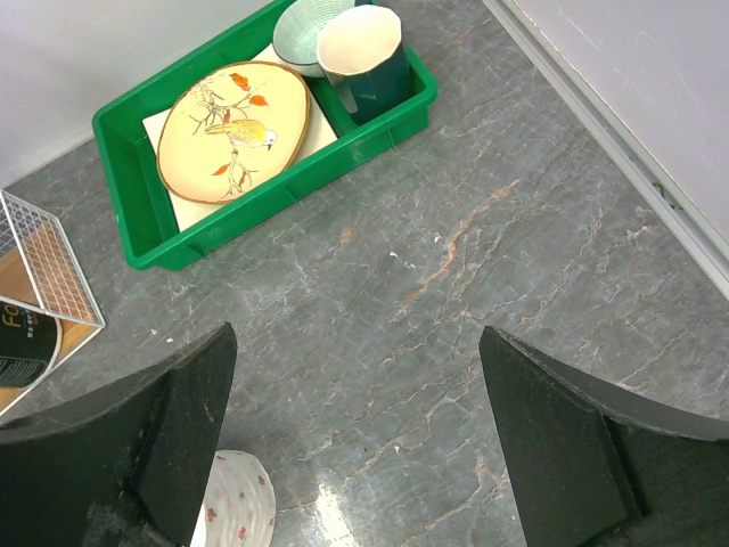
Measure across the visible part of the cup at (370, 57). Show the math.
Physical span ~ 7.2 cm
Edge pixels: (331, 80), (401, 41)
Apparent span = sqrt((401 - 331)**2 + (80 - 41)**2) = 80 px
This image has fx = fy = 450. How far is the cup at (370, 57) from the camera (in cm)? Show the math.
Distance = focal length * physical span / apparent span = 450 * 7.2 / 80 = 40.5 cm
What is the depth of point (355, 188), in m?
0.496
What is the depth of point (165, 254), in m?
0.464
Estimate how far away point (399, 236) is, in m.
0.464
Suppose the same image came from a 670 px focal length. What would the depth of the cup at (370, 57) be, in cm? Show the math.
Distance = focal length * physical span / apparent span = 670 * 7.2 / 80 = 60.3 cm
